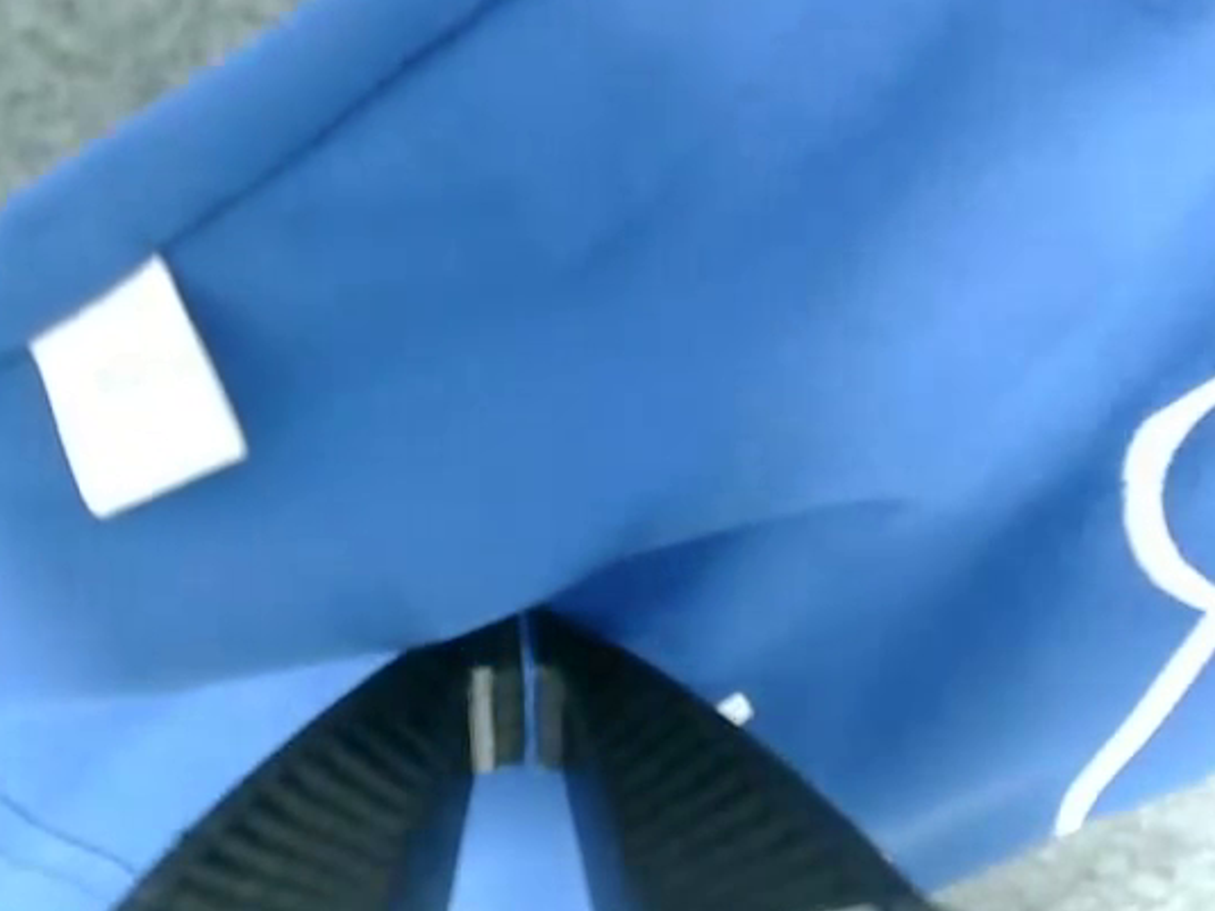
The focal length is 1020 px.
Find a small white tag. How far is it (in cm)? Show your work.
Position in the image: (146, 421)
Opposite edges: (91, 303), (172, 488)
Apparent size = √((172 - 91)² + (488 - 303)²) = 202 px
Physical size ≈ 2.0 cm
Distance from the camera = focal length × physical size / apparent size = 1020 × 2.0 / 202 = 10.1 cm
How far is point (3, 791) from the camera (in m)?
0.125
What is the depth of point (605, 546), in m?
0.116
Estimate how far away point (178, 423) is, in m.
0.103
